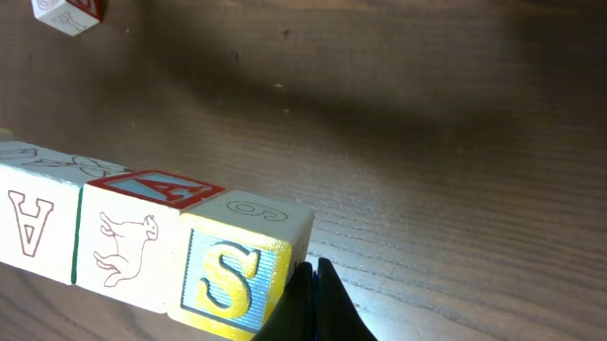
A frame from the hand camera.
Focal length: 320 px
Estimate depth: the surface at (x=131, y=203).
Seen from the camera, the surface at (x=131, y=203) lies at a depth of 8.8 centimetres.
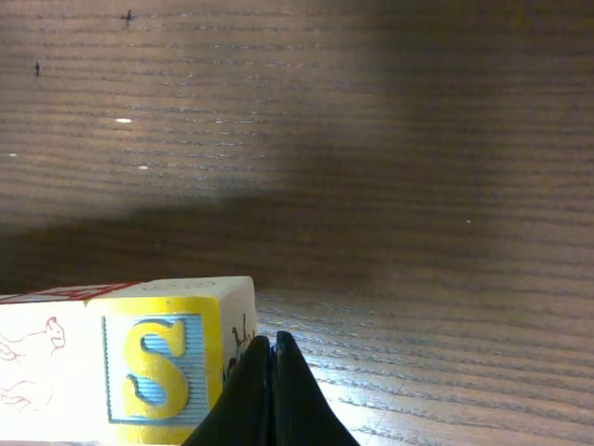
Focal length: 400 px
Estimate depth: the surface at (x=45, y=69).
Seen from the camera, the surface at (x=45, y=69) lies at a depth of 13.1 centimetres.
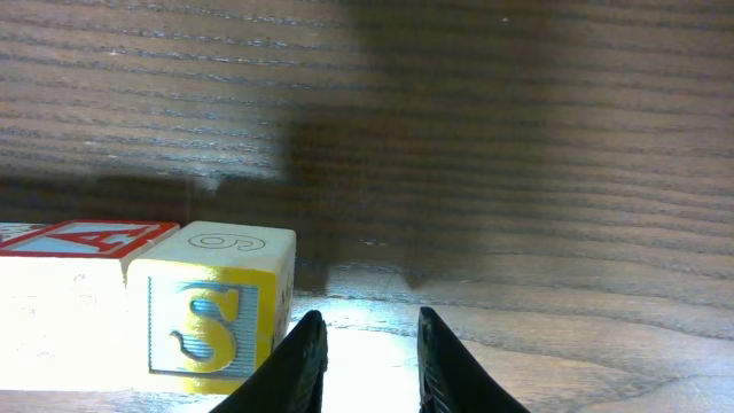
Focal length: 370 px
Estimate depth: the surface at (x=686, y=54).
Seen from the camera, the surface at (x=686, y=54) lies at a depth of 9.9 centimetres.
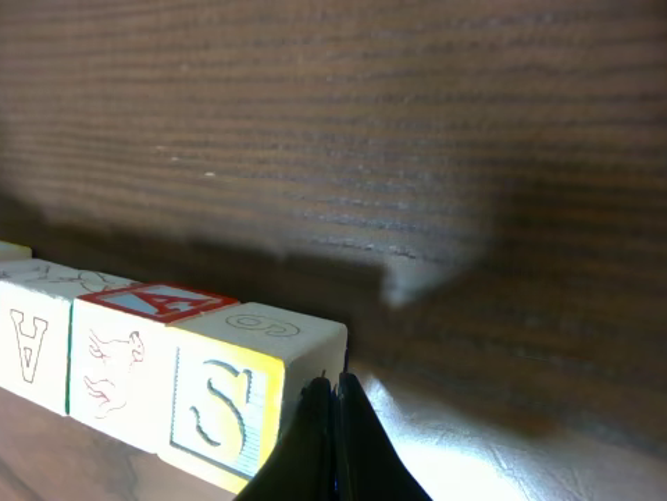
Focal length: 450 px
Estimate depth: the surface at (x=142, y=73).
Seen from the camera, the surface at (x=142, y=73) lies at a depth of 13.1 centimetres.
